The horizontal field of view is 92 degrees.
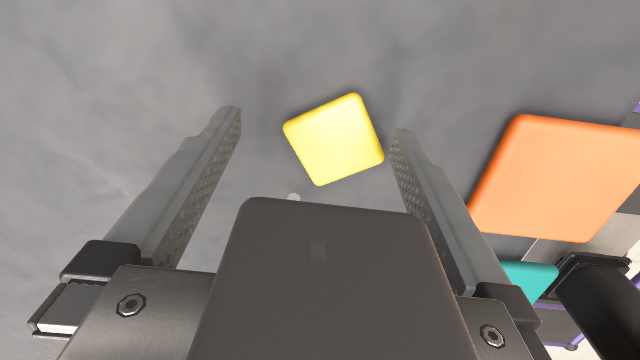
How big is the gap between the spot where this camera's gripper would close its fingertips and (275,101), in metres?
0.035

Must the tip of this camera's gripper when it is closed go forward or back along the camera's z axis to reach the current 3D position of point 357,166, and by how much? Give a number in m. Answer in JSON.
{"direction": "forward", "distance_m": 0.028}

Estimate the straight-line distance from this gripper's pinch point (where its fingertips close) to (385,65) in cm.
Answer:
5.2

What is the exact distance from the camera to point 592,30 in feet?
0.520

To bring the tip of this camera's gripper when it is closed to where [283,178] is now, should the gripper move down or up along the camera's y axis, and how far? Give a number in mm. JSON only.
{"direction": "down", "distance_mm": 25}

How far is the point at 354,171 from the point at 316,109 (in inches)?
1.84

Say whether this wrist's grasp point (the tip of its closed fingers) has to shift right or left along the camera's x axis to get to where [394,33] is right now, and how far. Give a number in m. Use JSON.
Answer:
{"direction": "right", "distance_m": 0.040}

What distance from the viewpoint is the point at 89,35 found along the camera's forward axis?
0.163 m

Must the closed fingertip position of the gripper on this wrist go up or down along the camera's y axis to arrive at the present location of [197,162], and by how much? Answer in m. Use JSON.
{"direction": "down", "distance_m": 0.019}

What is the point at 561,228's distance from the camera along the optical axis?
0.220m

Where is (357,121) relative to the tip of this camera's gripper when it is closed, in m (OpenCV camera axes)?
(0.023, -0.008, 0.011)

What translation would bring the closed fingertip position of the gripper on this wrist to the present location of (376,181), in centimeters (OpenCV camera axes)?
(4.0, 2.7, 4.7)

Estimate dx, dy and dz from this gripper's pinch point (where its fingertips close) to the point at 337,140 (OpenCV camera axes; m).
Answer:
(0.012, 0.002, 0.018)

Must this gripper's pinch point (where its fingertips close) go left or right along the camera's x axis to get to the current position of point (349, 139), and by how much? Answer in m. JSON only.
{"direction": "right", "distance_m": 0.019}

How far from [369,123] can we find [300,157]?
0.047m

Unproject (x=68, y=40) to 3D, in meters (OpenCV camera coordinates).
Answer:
(-0.133, -0.074, 0.164)

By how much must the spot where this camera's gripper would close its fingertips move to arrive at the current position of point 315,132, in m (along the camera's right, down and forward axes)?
(-0.001, -0.002, 0.015)

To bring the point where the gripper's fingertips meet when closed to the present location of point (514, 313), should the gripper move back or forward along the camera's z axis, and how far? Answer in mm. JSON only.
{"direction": "back", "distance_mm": 92}

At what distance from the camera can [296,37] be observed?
0.532ft

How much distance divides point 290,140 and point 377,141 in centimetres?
5.2
